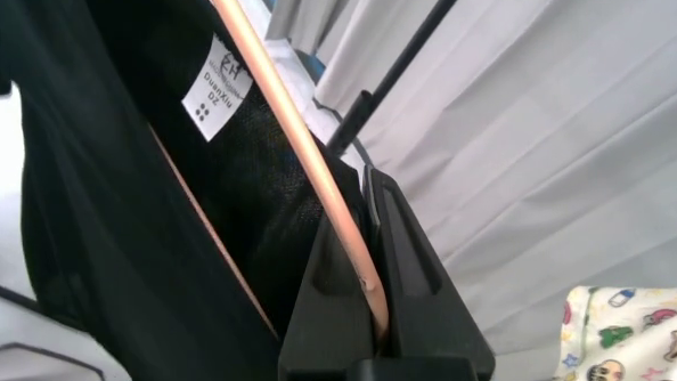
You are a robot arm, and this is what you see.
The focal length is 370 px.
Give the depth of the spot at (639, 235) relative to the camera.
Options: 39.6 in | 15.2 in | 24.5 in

39.6 in

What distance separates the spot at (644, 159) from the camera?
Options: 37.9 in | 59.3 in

37.9 in

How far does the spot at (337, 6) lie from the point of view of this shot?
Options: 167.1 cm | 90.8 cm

167.1 cm

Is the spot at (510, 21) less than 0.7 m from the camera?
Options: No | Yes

No

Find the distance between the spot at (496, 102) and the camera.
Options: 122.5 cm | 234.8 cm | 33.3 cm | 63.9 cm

122.5 cm

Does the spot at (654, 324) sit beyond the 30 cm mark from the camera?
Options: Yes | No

Yes

